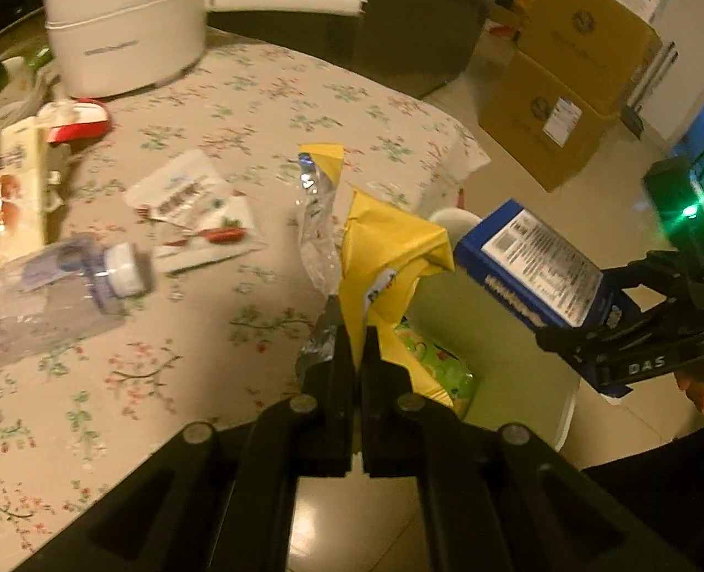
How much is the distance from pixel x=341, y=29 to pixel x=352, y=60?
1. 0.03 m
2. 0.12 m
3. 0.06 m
3
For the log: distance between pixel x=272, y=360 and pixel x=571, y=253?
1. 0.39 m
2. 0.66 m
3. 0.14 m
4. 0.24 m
4
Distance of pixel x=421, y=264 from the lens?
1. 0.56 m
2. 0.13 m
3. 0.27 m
2
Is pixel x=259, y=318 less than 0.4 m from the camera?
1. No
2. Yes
2
